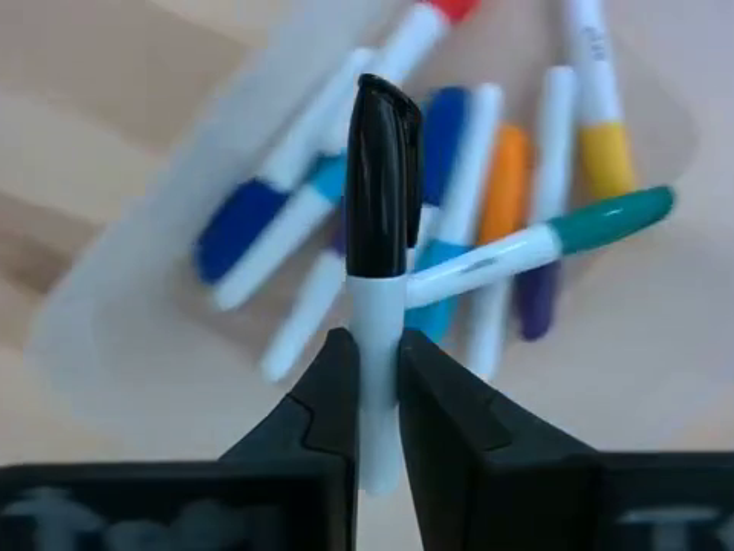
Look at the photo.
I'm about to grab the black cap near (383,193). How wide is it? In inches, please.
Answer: 0.6 in
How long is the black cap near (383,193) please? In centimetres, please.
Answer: 3.7 cm
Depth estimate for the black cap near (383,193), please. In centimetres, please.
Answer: 9.4 cm
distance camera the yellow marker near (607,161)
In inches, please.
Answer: 6.1 in
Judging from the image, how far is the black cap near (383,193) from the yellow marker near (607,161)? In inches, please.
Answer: 4.0 in
